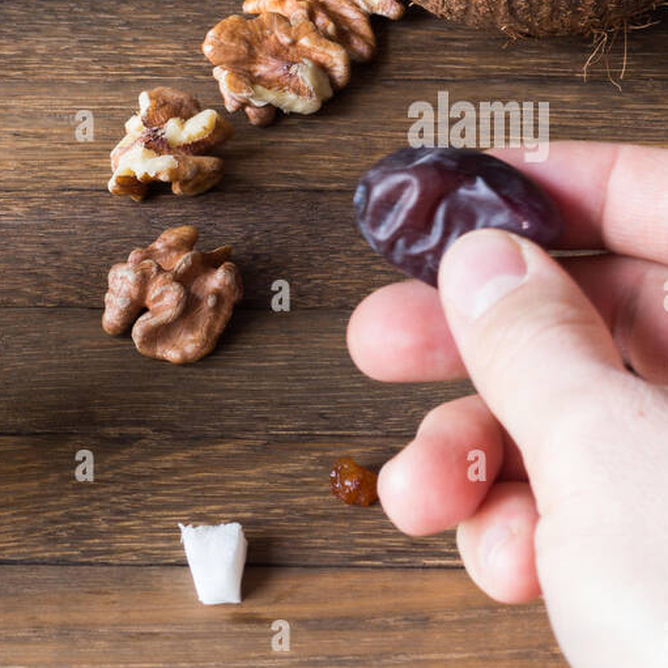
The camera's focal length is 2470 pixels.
By my estimate, the dark red date fruit located at (445,205) is 47.4 cm from the camera.
Going straight from the spot at (144,513) to the dark red date fruit located at (445,205) covers 9.9 cm.
The camera is separated from the spot at (328,88) by 58.4 cm.
The depth of the spot at (493,586) is 49.3 cm.
Relative to the camera, the spot at (105,390) sits at a depth of 53.4 cm.
The camera sees the spot at (144,513) at a depth of 51.6 cm.
